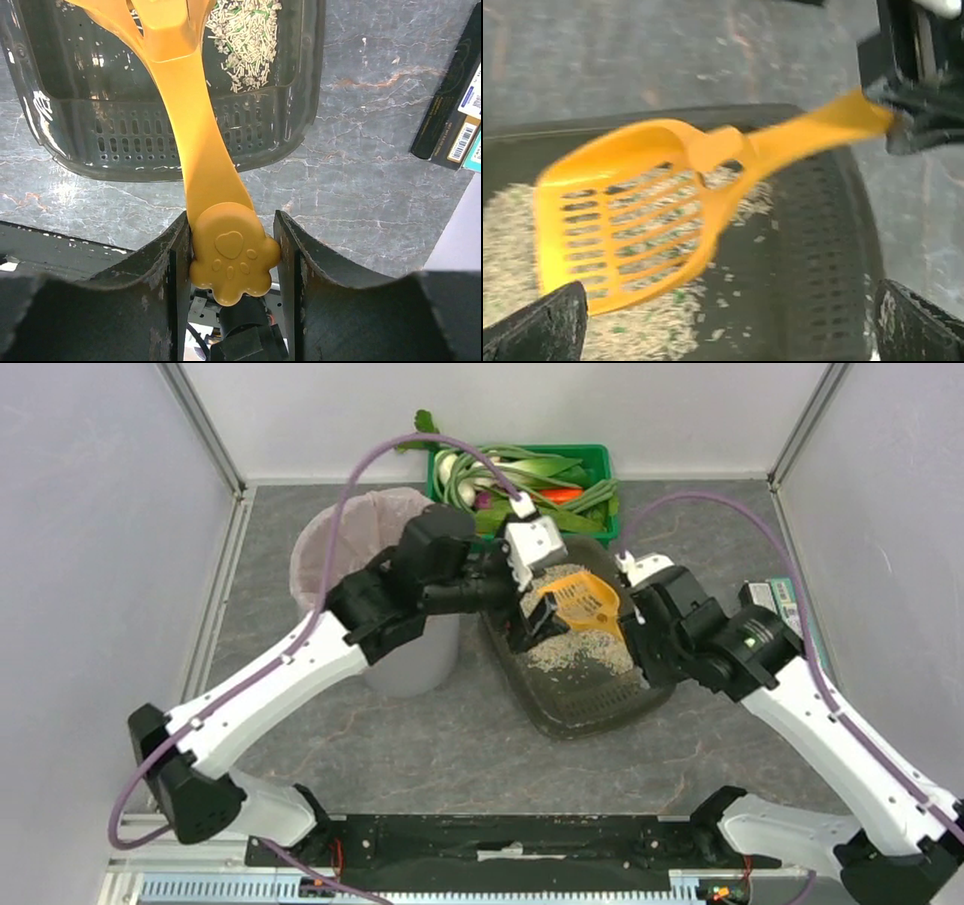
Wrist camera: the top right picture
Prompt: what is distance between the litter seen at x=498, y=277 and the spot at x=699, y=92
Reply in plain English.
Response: The spot at x=699, y=92 lies at a distance from the litter seen at x=498, y=277 of about 0.260 m.

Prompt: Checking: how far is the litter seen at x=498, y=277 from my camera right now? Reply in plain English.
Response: Judging by eye, the litter seen at x=498, y=277 is 0.463 m from the camera.

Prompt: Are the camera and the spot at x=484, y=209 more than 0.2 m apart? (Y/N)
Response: Y.

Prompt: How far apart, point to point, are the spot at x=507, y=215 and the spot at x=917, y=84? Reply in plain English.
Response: The vector from the spot at x=507, y=215 to the spot at x=917, y=84 has a length of 0.420 m.

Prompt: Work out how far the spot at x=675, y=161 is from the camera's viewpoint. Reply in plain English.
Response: The spot at x=675, y=161 lies at roughly 0.292 m from the camera.

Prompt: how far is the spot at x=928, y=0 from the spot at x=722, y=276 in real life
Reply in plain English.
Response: From the spot at x=722, y=276 to the spot at x=928, y=0 it is 0.333 m.

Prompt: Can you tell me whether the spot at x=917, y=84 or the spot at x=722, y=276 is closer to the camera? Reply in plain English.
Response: Between the spot at x=917, y=84 and the spot at x=722, y=276, the one closer to the camera is the spot at x=917, y=84.

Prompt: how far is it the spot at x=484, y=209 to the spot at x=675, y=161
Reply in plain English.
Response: The actual distance between the spot at x=484, y=209 and the spot at x=675, y=161 is close to 0.273 m.

